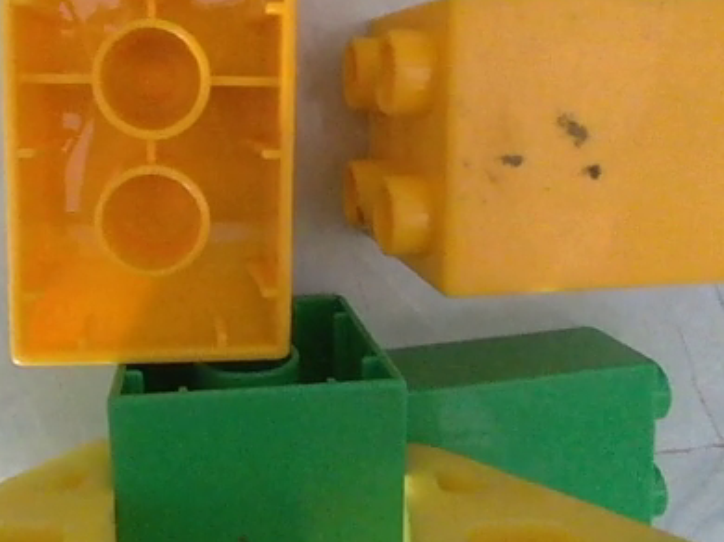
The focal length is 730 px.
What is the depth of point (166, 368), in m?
0.087
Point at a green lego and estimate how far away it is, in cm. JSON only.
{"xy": [260, 470], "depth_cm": 7.7}
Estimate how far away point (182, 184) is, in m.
0.081
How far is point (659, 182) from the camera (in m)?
0.077
